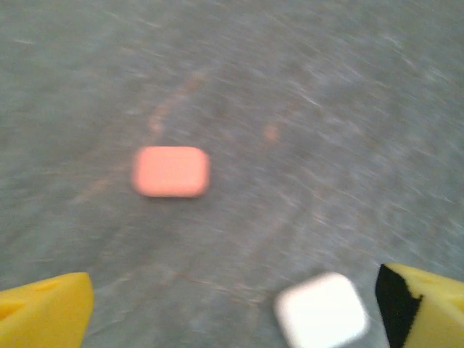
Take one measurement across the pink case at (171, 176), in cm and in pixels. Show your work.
Actual span ≈ 4.4 cm
Opposite edges: (171, 146), (171, 196)
Apparent span = 196 − 146 = 50 px
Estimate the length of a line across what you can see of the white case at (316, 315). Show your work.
Actual span ≈ 6.1 cm
Opposite edges: (282, 330), (360, 298)
Apparent span = √((360 − 282)² + (330 − 298)²) = 84 px
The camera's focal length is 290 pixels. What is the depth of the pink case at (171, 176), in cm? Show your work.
Distance = focal length × actual span ÷ apparent span = 290 × 4.4 ÷ 50 = 25.5 cm
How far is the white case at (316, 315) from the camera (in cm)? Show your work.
Distance = focal length × actual span ÷ apparent span = 290 × 6.1 ÷ 84 = 21.1 cm
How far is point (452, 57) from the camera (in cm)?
33.3
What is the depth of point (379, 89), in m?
0.308
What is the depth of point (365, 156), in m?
0.271
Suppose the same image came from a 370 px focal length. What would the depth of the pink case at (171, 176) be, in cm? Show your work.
Distance = focal length × actual span ÷ apparent span = 370 × 4.4 ÷ 50 = 32.6 cm
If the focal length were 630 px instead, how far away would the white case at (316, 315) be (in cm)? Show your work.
Distance = focal length × actual span ÷ apparent span = 630 × 6.1 ÷ 84 = 45.8 cm
